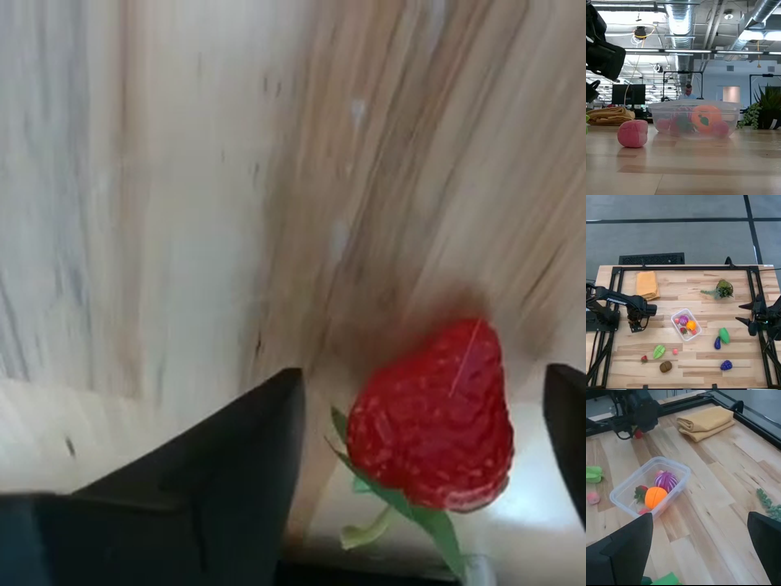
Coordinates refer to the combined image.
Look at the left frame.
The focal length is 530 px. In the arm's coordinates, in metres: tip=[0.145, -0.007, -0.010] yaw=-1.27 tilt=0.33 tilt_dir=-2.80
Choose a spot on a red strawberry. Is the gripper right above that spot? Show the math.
Red strawberry: pixel (428, 419)
Spot straight below the gripper: (421, 390)
Offset right in the image ≈ 0.000 m
Offset up in the image ≈ 0.009 m (measured in the arm's xy plane; from this camera angle, the point appears below the landing spot)
Image right, in the arm's axes = (cos(yaw), sin(yaw)) = (cos(-1.27), sin(-1.27)) = (0.296, -0.955)
Image up, in the arm's axes = (-sin(yaw), cos(yaw)) = (0.955, 0.296)
Move = offset right × image right + offset up × image up = 0.000 × (0.296, -0.955) + 0.009 × (0.955, 0.296) = (0.009, 0.003) m
New position = tip + move = (0.145, -0.007) + (0.009, 0.003) = (0.154, -0.004) m
Length of the move = √(0.009² + 0.003²) = 0.009 m
Lined up (within 0.02 m)? 0.009 < 0.02, so yes
